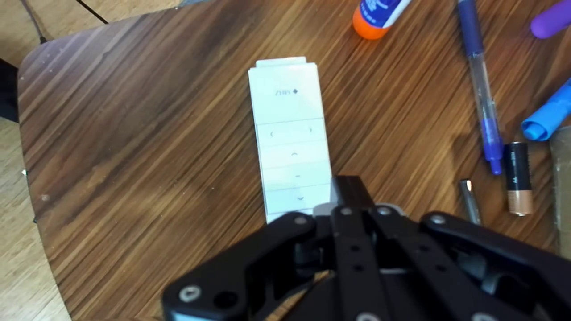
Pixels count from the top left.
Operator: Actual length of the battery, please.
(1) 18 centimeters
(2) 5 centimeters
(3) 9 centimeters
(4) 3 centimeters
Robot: (2) 5 centimeters
